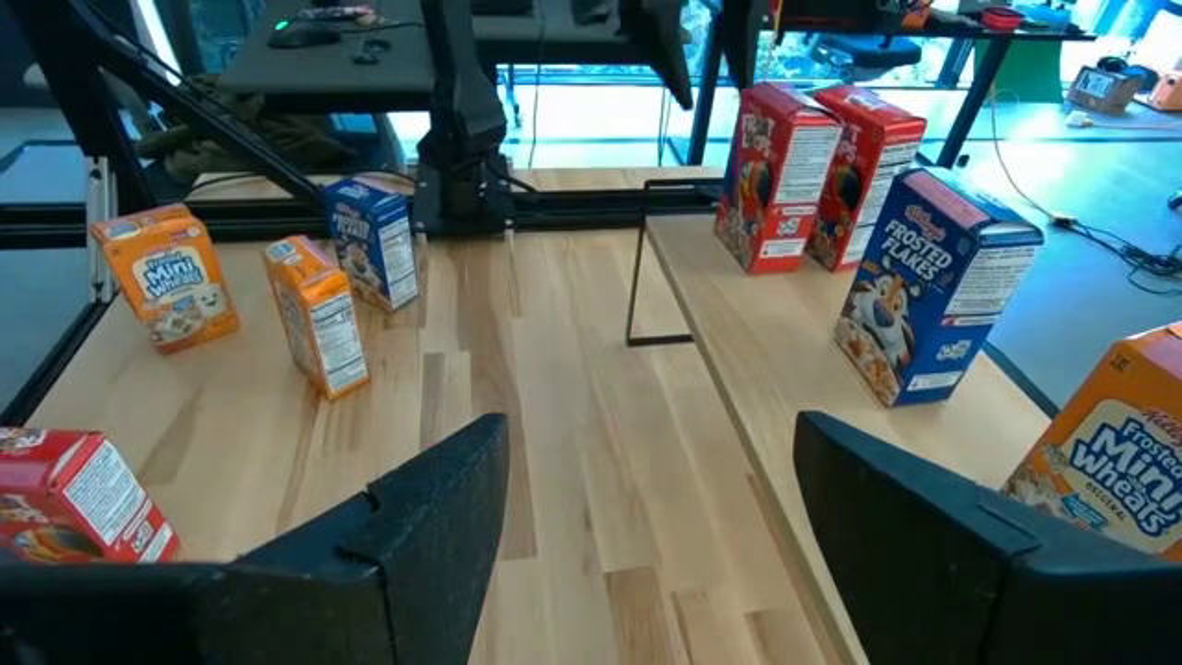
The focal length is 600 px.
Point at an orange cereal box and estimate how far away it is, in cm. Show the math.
Location: (157, 248)
Edges: (142, 213), (191, 344)
Apparent size = √((191 − 142)² + (344 − 213)²) = 140 px
True size ≈ 12.7 cm
Depth = focal length × true size ÷ apparent size = 600 × 12.7 ÷ 140 = 54.4 cm
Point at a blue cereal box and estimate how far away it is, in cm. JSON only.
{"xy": [953, 242], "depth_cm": 30.4}
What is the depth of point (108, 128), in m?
0.61
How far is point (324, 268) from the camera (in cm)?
47.4
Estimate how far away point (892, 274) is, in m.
0.35
